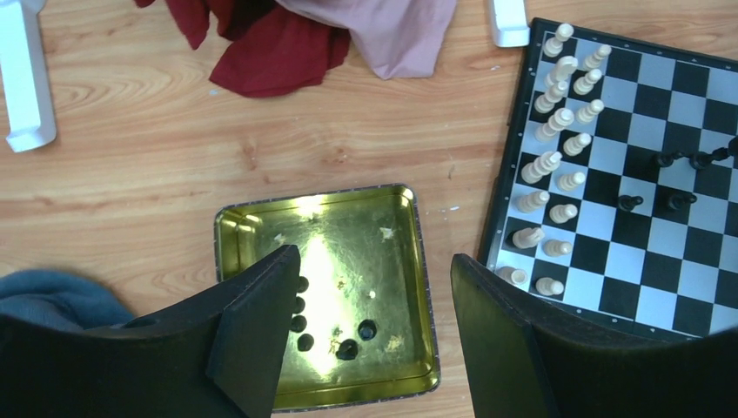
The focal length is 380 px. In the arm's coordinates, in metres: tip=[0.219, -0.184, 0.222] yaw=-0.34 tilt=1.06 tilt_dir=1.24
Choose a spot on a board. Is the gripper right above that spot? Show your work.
Board: pixel (647, 273)
Going straight down, the gripper lands at: (379, 274)
Error right in the picture ≈ 0.240 m
Error up in the picture ≈ 0.005 m
Picture right, in the arm's axes = (cos(yaw), sin(yaw)) = (cos(-0.34), sin(-0.34)) = (0.943, -0.333)
Picture up, in the arm's axes = (-sin(yaw), cos(yaw)) = (0.333, 0.943)
Move = error right · picture right + error up · picture up = 0.240 · (0.943, -0.333) + 0.005 · (0.333, 0.943) = (0.228, -0.075) m
New position = tip + move = (0.219, -0.184) + (0.228, -0.075) = (0.447, -0.259) m
Distance to move = √(0.228² + (-0.075)²) = 0.240 m
Lined up (within 0.02 m)? 0.240 ≥ 0.02, so no
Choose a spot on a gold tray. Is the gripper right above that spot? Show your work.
Gold tray: pixel (352, 228)
Going straight down, the gripper lands at: (379, 274)
Error right in the picture ≈ -0.027 m
Error up in the picture ≈ 0.043 m
Picture right, in the arm's axes = (cos(yaw), sin(yaw)) = (cos(-0.34), sin(-0.34)) = (0.943, -0.333)
Picture up, in the arm's axes = (-sin(yaw), cos(yaw)) = (0.333, 0.943)
Move = error right · picture right + error up · picture up = -0.027 · (0.943, -0.333) + 0.043 · (0.333, 0.943) = (-0.011, 0.050) m
New position = tip + move = (0.219, -0.184) + (-0.011, 0.050) = (0.208, -0.134) m
Distance to move = √((-0.011)² + 0.050²) = 0.051 m
Lined up (within 0.02 m)? 0.051 ≥ 0.02, so no
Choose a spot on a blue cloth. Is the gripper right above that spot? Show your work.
Blue cloth: pixel (50, 298)
Going straight down, the gripper lands at: (379, 274)
Error right in the picture ≈ -0.291 m
Error up in the picture ≈ -0.028 m
Picture right, in the arm's axes = (cos(yaw), sin(yaw)) = (cos(-0.34), sin(-0.34)) = (0.943, -0.333)
Picture up, in the arm's axes = (-sin(yaw), cos(yaw)) = (0.333, 0.943)
Move = error right · picture right + error up · picture up = -0.291 · (0.943, -0.333) + (-0.028) · (0.333, 0.943) = (-0.284, 0.070) m
New position = tip + move = (0.219, -0.184) + (-0.284, 0.070) = (-0.065, -0.114) m
Distance to move = √((-0.284)² + 0.070²) = 0.292 m
Lined up (within 0.02 m)? 0.292 ≥ 0.02, so no
